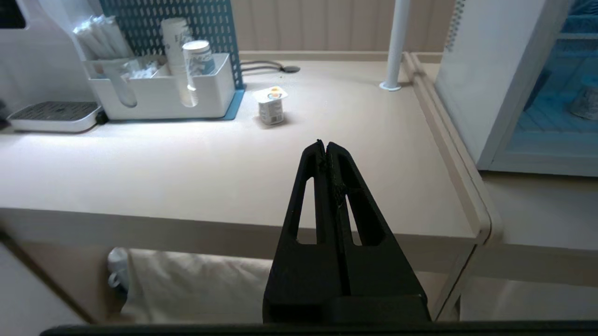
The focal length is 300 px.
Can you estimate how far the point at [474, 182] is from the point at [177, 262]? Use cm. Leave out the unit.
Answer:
70.9
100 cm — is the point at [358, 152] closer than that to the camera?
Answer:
Yes
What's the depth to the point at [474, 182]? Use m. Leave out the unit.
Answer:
0.465
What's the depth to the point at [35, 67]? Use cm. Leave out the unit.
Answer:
68.2
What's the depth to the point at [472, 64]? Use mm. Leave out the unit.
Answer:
534
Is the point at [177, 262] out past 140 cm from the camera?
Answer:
No
